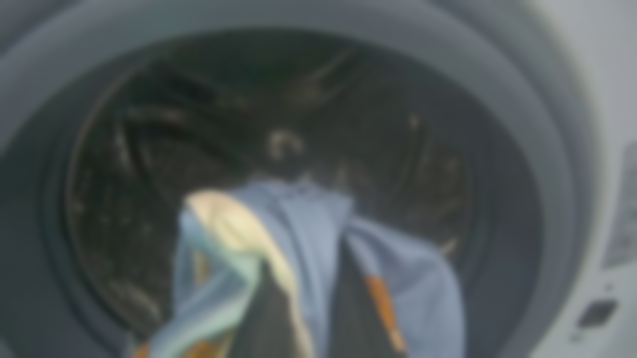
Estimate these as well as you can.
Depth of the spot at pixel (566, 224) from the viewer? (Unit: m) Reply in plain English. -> Around 0.117 m.
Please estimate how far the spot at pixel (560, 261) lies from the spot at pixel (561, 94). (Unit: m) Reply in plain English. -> Around 0.083 m, point to point.
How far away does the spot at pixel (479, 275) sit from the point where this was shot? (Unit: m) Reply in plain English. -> I'd estimate 0.181 m.
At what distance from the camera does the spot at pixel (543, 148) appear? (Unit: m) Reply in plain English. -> I'd estimate 0.103 m.
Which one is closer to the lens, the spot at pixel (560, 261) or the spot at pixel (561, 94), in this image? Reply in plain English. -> The spot at pixel (561, 94) sits closer.
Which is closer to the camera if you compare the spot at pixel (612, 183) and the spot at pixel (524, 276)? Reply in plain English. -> The nearer one is the spot at pixel (612, 183).
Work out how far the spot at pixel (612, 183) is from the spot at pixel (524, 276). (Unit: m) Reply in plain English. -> approx 0.064 m
